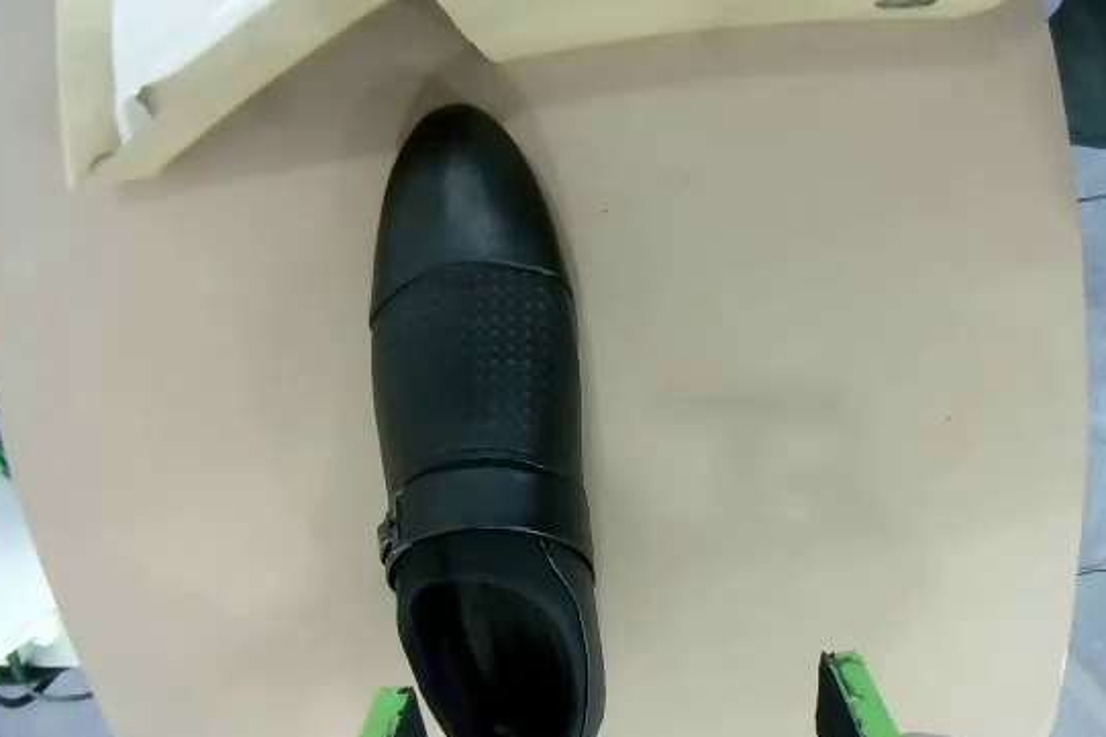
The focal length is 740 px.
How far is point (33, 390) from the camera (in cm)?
32.2
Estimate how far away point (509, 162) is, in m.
0.263
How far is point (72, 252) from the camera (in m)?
0.303
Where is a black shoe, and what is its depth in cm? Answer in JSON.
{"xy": [486, 542], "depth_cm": 23.2}
